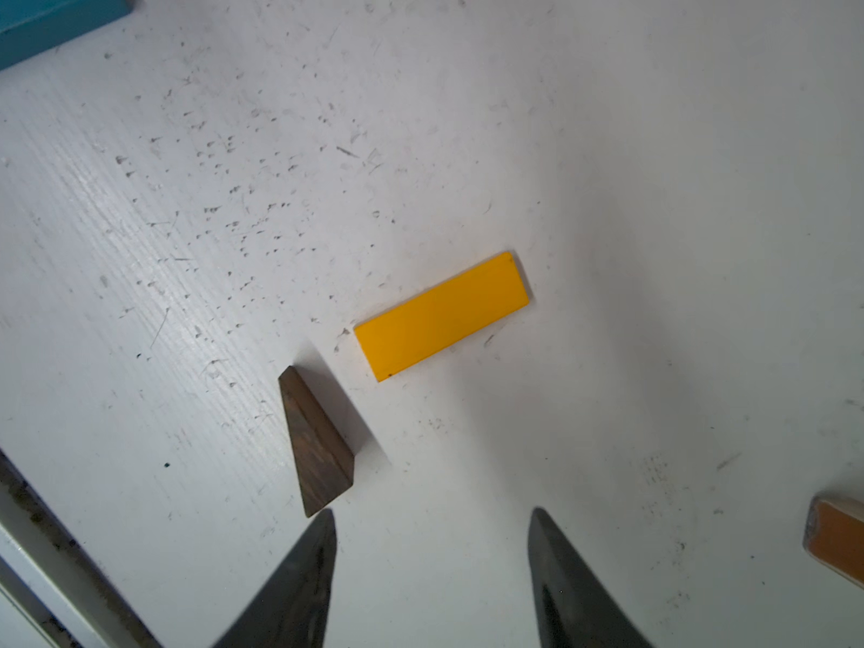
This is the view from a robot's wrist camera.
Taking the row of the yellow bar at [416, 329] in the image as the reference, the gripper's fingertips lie below it.
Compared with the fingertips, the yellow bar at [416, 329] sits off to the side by 1.0 cm to the left.
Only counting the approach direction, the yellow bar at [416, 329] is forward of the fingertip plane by 10.2 cm.
